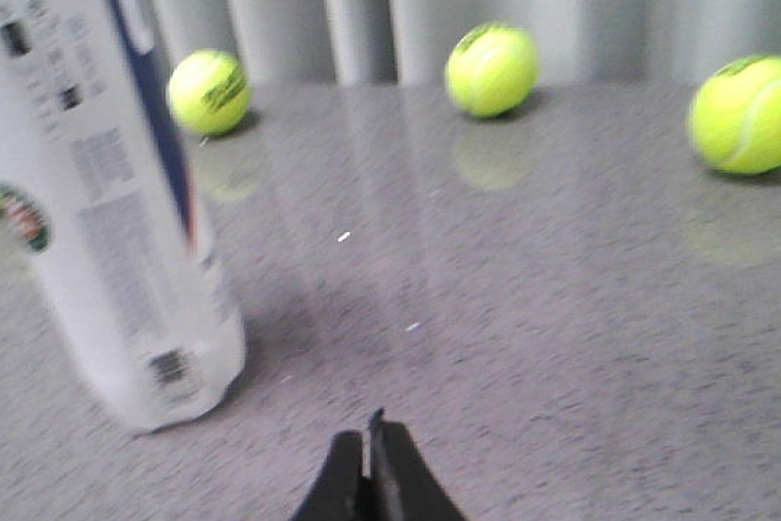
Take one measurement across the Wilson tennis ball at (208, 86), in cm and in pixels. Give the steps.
Real span ≈ 7.1 cm
Edge pixels: (208, 50), (208, 135)
Apparent span = 135 - 50 = 85 px
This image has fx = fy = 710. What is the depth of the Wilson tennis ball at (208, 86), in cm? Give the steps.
Distance from the camera = focal length × real span / apparent span = 710 × 7.1 / 85 = 59.3 cm
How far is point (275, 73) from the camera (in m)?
0.740
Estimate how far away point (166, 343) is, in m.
0.305
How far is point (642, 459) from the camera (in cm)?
27.5
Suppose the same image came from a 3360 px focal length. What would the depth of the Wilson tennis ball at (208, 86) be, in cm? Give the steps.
Distance from the camera = focal length × real span / apparent span = 3360 × 7.1 / 85 = 280.7 cm
